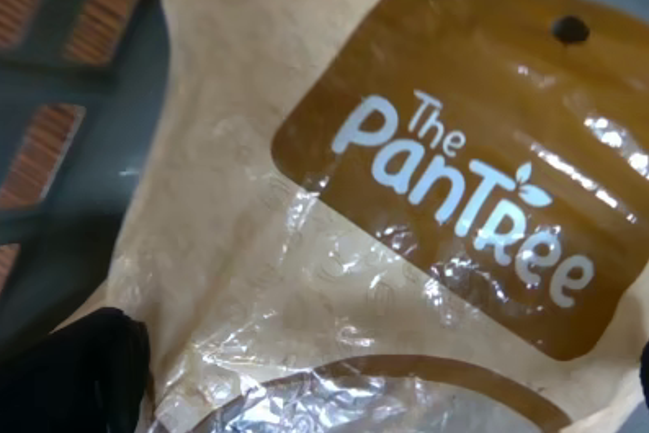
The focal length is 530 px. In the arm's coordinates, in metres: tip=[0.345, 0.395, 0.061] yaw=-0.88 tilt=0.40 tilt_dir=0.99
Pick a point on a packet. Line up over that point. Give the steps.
Packet: pixel (469, 182)
Where the gripper would land: (383, 340)
Gap right in the picture ≈ 0.015 m
Gap up in the picture ≈ 0.029 m
Picture right, in the arm's axes = (cos(yaw), sin(yaw)) = (cos(-0.88), sin(-0.88)) = (0.637, -0.771)
Picture up, in the arm's axes = (-sin(yaw), cos(yaw)) = (0.771, 0.637)
Move = gap right × picture right + gap up × picture up = 0.015 × (0.637, -0.771) + 0.029 × (0.771, 0.637) = (0.032, 0.007) m
Goal = tip + move = (0.345, 0.395) + (0.032, 0.007) = (0.377, 0.402) m
Length of the move = √(0.032² + 0.007²) = 0.033 m
Lined up before moving (within 0.02 m)? 0.033 ≥ 0.02, so no
